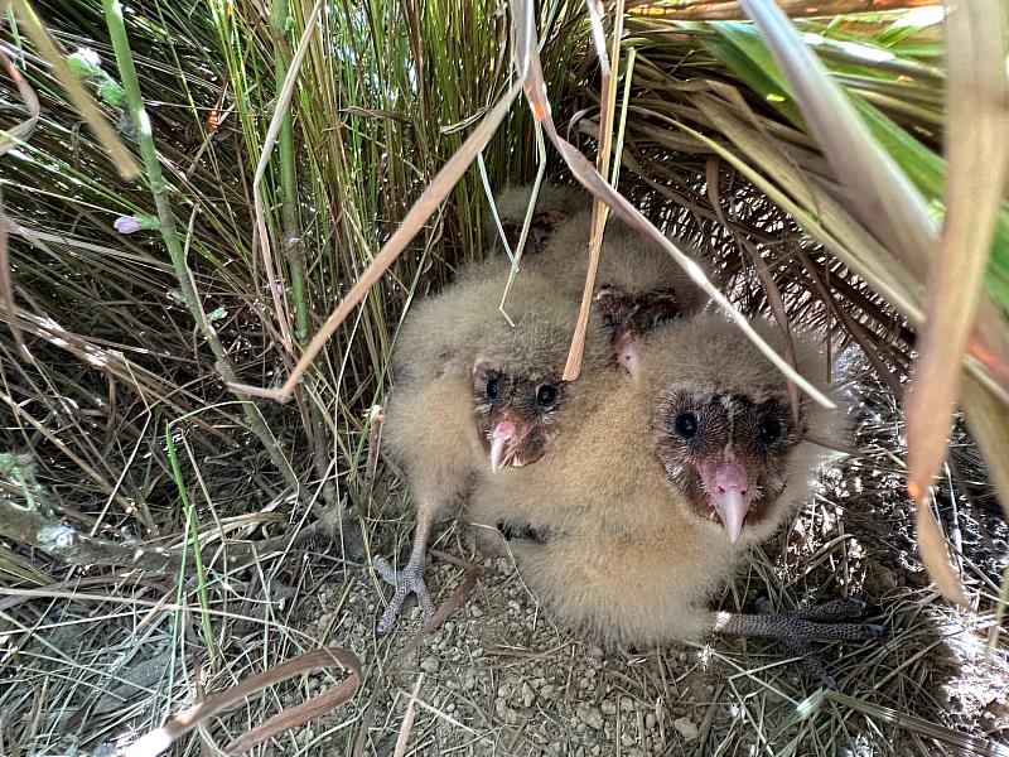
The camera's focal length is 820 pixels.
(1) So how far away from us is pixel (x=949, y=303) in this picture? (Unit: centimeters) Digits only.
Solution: 19.5
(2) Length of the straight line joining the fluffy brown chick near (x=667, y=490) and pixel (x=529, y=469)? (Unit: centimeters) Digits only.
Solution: 6.7
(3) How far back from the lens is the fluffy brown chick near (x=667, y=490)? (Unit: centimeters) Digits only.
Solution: 37.3
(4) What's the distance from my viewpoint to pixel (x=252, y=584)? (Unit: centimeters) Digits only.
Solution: 39.8
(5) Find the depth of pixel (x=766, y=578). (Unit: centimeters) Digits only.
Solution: 42.2
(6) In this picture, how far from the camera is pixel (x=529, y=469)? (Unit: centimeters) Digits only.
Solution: 39.5
